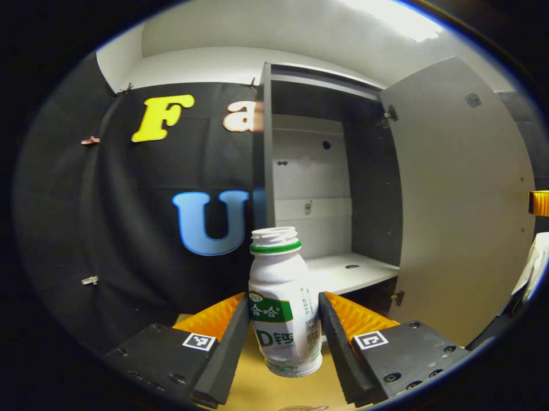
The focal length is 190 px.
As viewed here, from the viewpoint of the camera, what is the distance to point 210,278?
709 mm

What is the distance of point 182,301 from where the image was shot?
66.9 centimetres

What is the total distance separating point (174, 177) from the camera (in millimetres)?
690

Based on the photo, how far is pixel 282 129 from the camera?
0.633m

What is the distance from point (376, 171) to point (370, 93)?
294 mm

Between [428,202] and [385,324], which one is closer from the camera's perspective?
[385,324]

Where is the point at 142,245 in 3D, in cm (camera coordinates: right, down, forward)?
(-58.1, 19.5, 63.5)

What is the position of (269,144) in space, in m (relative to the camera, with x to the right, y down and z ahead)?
(-0.010, -0.128, 0.322)

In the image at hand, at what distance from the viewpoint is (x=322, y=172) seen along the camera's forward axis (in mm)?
659

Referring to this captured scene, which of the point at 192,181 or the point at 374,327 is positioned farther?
the point at 192,181

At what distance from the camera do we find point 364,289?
1.816ft

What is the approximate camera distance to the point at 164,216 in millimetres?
669

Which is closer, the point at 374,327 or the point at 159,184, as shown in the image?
the point at 374,327

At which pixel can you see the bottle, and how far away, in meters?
(283, 308), 0.098 meters

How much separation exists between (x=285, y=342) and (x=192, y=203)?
71.5 centimetres

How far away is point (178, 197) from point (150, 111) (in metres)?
0.562

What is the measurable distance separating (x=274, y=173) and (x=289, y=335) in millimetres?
583

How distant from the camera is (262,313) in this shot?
0.103 meters

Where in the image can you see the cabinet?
(319, 188)
